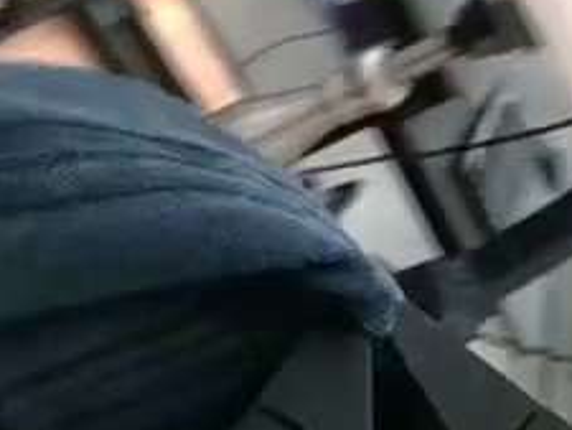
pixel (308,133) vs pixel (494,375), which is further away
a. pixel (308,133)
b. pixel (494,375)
a
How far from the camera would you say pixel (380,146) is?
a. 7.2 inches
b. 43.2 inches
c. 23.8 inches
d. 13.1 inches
b
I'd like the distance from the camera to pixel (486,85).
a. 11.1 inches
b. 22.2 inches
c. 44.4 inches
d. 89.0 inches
c
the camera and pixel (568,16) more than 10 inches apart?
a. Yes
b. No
a
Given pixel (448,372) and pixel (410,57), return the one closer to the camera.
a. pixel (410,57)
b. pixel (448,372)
b
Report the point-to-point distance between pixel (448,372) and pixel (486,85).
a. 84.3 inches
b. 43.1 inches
b
